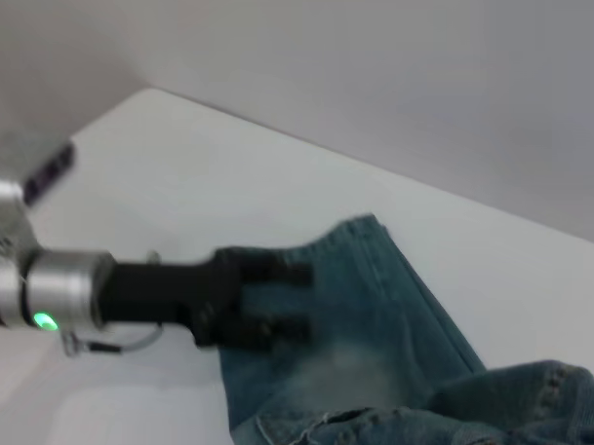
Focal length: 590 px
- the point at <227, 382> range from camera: 497mm
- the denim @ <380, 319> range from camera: 500mm
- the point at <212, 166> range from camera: 755mm
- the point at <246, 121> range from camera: 797mm
